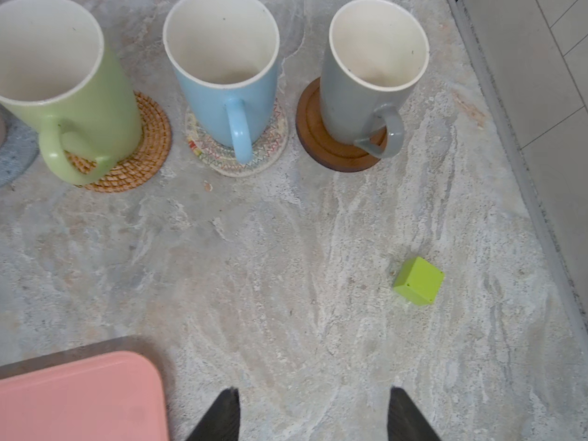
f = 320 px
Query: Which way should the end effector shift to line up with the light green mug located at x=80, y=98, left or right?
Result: left
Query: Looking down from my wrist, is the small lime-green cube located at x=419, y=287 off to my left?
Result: no
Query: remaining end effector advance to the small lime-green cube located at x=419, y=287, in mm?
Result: about 168mm
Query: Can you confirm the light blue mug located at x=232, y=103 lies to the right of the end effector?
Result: no
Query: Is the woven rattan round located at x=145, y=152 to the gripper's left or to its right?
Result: left
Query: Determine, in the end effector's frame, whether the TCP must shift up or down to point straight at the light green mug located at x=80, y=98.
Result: up
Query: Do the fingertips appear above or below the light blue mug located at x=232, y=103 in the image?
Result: below
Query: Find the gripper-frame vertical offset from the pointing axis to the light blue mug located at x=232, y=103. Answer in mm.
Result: up 57mm
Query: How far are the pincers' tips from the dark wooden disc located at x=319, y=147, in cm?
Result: about 26.4cm
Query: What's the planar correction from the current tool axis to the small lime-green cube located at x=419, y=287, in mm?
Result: right 97mm, then down 88mm
